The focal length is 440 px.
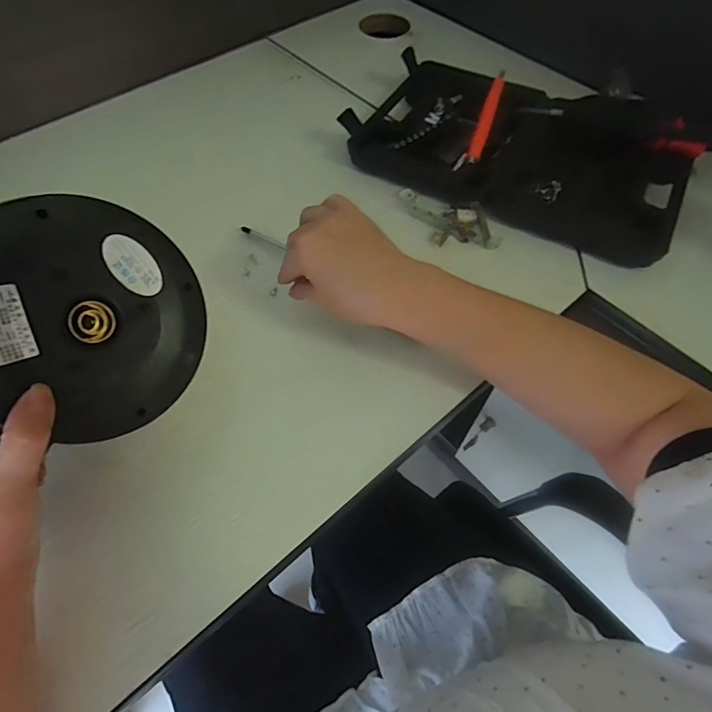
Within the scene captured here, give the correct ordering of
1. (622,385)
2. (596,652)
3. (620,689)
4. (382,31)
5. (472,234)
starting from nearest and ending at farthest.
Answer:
(620,689), (596,652), (622,385), (472,234), (382,31)

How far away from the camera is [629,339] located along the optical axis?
39.9 centimetres

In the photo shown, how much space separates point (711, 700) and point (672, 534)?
7.4cm

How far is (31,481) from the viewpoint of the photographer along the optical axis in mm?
233

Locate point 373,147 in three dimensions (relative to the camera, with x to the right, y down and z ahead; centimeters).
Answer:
(2.0, -23.5, 49.1)

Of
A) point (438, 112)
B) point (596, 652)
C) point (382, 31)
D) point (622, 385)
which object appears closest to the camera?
point (596, 652)

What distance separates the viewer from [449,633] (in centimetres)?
44.2

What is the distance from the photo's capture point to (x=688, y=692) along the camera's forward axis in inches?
8.03

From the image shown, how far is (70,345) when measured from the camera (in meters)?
0.252

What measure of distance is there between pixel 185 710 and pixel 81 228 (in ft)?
1.693

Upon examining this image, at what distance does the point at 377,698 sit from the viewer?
419mm

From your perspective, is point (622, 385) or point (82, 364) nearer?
point (82, 364)

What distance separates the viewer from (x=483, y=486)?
0.970 meters

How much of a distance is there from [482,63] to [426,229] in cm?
31.7

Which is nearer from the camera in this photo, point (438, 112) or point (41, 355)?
point (41, 355)

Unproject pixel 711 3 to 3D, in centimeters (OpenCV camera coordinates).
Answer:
(39.4, -39.1, 48.4)

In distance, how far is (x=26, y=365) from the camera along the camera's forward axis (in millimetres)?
234

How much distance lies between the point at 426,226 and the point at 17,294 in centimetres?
35.3

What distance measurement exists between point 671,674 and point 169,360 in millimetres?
329

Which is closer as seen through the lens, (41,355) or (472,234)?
(41,355)

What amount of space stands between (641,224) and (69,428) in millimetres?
502

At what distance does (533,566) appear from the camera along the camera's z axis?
511mm

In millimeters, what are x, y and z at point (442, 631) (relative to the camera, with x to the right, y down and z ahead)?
(88, 281, 445)
